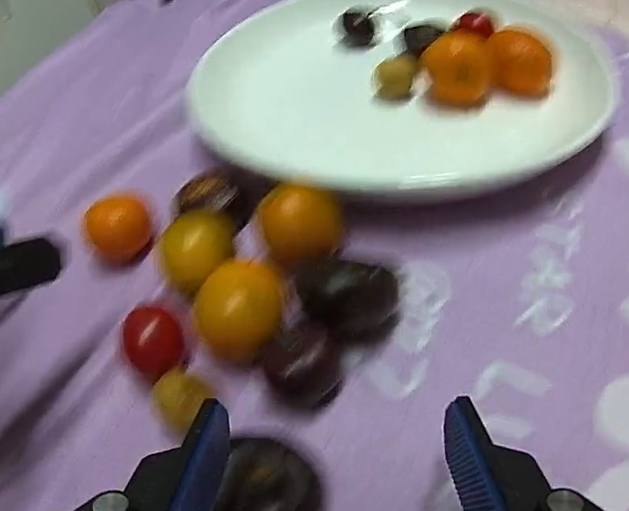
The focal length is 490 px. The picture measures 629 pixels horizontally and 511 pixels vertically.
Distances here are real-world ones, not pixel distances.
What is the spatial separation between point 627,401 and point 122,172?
0.29 m

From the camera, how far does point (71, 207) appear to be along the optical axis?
0.28 meters

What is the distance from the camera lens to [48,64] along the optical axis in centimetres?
48.4

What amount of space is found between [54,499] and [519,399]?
0.604 ft

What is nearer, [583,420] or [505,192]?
[583,420]

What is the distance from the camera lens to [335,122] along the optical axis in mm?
278

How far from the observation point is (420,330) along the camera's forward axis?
18.8cm

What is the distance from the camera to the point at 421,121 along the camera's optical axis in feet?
0.87

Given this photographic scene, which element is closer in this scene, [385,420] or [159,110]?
[385,420]

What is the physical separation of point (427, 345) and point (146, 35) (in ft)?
1.48

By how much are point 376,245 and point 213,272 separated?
0.07 metres

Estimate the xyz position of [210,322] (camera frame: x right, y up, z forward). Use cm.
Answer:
(-3.9, -2.5, 17.8)

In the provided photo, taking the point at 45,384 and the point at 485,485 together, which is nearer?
the point at 485,485

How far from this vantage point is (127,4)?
0.58 metres

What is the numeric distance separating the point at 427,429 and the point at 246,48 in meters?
0.28

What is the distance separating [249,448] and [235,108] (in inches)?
8.28

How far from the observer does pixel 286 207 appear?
19.7 centimetres

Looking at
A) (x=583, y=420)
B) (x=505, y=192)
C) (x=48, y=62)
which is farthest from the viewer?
(x=48, y=62)

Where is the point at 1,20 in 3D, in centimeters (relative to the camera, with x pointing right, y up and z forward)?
(-89.6, 68.1, 107.4)

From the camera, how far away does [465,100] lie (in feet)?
0.85

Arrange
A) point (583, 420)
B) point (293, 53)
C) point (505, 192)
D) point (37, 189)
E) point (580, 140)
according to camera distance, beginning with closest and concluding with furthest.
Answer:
point (583, 420), point (580, 140), point (505, 192), point (37, 189), point (293, 53)

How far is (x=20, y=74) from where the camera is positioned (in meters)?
1.19

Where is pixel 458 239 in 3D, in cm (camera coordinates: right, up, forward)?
(6.5, 0.8, 21.5)
